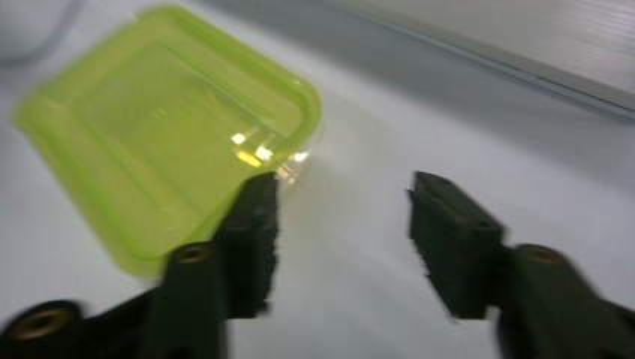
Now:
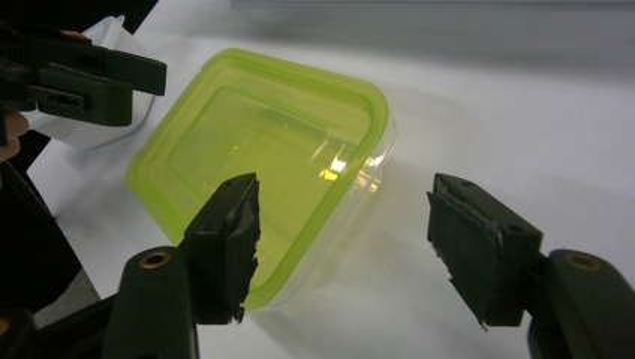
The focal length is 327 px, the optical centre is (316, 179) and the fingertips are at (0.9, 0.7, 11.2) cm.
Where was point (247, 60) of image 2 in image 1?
[192, 26]
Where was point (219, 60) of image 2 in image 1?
[159, 14]
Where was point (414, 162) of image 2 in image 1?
[333, 164]
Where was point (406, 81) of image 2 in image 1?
[340, 89]
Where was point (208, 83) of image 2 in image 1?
[141, 34]
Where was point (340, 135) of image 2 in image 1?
[271, 124]
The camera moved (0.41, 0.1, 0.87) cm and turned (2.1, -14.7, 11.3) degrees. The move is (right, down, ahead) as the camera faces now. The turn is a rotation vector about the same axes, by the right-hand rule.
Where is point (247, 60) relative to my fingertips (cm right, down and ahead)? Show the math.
In image 1: (192, 26)
Lens distortion: small, but there's too little parallax to triangulate reliably
Depth by eye ≈ 20.7 cm
Right of the camera = (x - centre x) · depth / focal length = (247 - 316) · 20.7 / 327 = -4.4 cm
Down from the camera = (y - centre y) · depth / focal length = (60 - 179) · 20.7 / 327 = -7.5 cm
From the fingertips = (right, down, depth) - fingertips = (-4.4, -7.5, 20.7) - (0.9, 0.7, 11.2) = (-5.3, -8.2, 9.5) cm
Would the fingertips close on that exact spot? no
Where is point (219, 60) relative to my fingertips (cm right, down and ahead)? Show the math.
In image 1: (159, 14)
Lens distortion: small, but there's too little parallax to triangulate reliably
Depth by eye ≈ 21.6 cm
Right of the camera = (x - centre x) · depth / focal length = (219 - 316) · 21.6 / 327 = -6.4 cm
Down from the camera = (y - centre y) · depth / focal length = (60 - 179) · 21.6 / 327 = -7.9 cm
From the fingertips = (right, down, depth) - fingertips = (-6.4, -7.9, 21.6) - (0.9, 0.7, 11.2) = (-7.3, -8.6, 10.4) cm
Would the fingertips close on that exact spot? no
